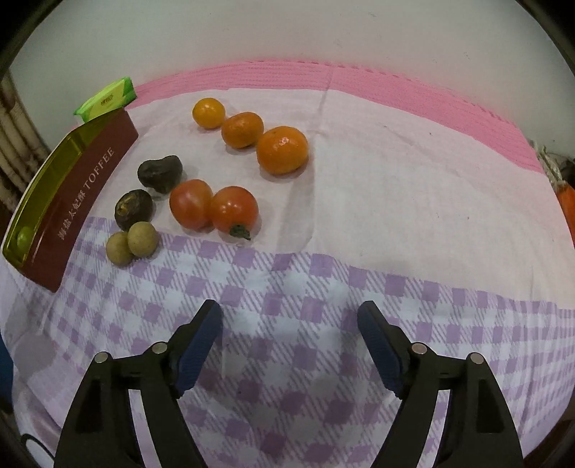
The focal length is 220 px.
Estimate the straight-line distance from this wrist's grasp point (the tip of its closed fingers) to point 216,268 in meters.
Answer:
0.052

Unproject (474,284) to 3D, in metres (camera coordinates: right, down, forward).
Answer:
(0.139, 0.030, 0.121)

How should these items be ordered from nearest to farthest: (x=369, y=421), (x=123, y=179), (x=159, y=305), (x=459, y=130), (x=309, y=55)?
(x=369, y=421), (x=159, y=305), (x=123, y=179), (x=459, y=130), (x=309, y=55)

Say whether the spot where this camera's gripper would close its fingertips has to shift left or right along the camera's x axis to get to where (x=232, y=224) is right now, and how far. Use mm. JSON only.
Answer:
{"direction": "left", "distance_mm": 34}

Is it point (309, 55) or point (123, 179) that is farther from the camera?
point (309, 55)

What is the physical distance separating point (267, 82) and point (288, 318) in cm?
31.9

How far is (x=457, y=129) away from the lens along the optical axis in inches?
8.59

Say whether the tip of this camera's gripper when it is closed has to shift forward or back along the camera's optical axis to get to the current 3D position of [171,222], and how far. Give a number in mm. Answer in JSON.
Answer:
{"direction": "forward", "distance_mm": 24}

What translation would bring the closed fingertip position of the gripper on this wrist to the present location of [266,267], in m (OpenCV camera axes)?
(-0.014, -0.023, 0.004)

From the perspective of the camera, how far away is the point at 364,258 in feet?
0.430

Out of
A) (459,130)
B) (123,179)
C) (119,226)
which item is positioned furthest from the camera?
(459,130)

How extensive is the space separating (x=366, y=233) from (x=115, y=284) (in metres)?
0.185

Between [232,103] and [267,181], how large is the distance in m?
0.157

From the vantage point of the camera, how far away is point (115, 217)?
5.45 inches

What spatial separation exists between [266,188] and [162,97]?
328mm

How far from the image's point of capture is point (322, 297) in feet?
0.372

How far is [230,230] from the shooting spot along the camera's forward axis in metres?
0.129

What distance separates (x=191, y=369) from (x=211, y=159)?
173 millimetres

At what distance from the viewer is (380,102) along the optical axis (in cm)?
23.4

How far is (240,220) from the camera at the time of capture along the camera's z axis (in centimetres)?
12.8

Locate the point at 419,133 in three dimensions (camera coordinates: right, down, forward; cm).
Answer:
(15.3, -13.0, 20.2)

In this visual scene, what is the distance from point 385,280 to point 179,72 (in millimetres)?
566

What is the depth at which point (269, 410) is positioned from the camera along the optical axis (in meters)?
0.094

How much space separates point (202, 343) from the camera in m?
0.084

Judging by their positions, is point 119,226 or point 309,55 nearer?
point 119,226

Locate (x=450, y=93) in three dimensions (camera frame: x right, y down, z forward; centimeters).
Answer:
(32.2, -30.2, 27.3)

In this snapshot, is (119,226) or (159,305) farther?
(119,226)
